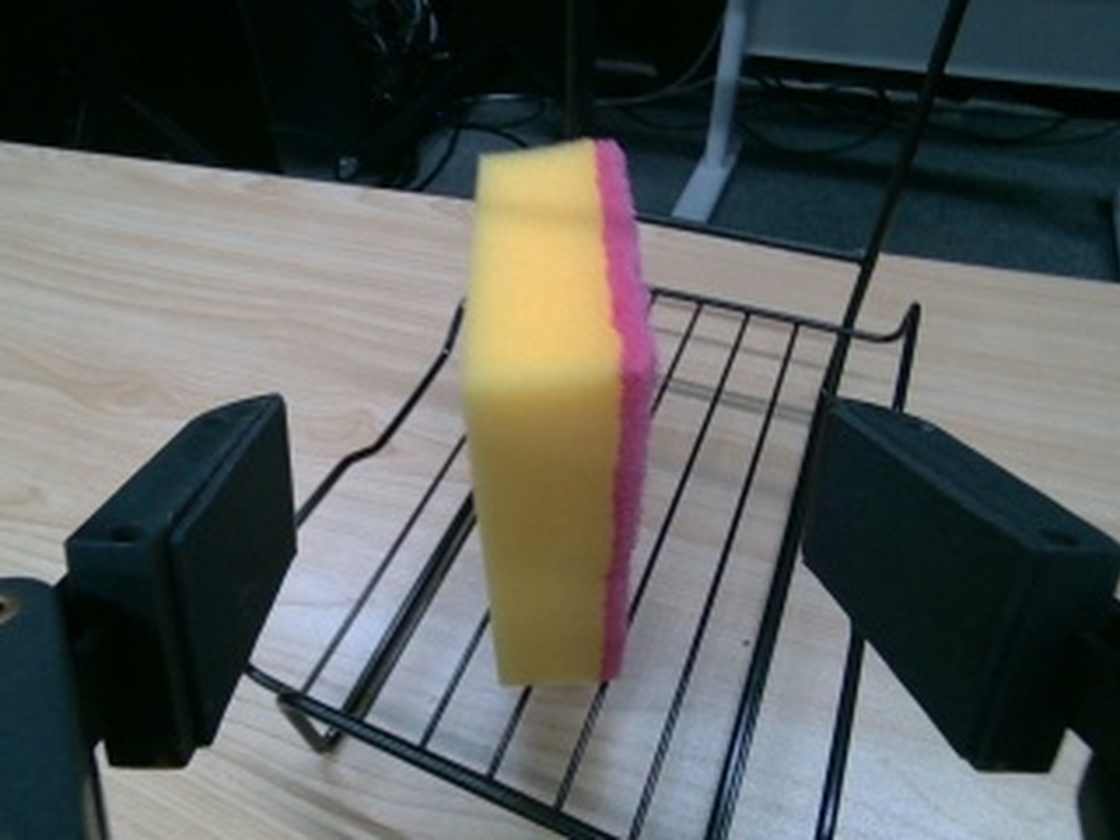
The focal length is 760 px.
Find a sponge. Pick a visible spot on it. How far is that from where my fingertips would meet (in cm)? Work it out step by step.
Where the fingertips would meet: at (548, 464), depth ~ 11.2 cm
Sponge: at (558, 341), depth ~ 11.7 cm
Ahead = object depth - fingertip depth = 11.7 - 11.2 = 0.5 cm
Right of the fingertips ~ 0.2 cm
Down from the fingertips ~ -1.9 cm
Total distance = sqrt(ahead**2 + right**2 + down**2) = sqrt(0.5**2 + 0.2**2 + (-1.9)**2) = 2.0 cm
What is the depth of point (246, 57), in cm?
132.9
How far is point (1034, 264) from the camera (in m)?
1.303
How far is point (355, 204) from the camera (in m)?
0.425
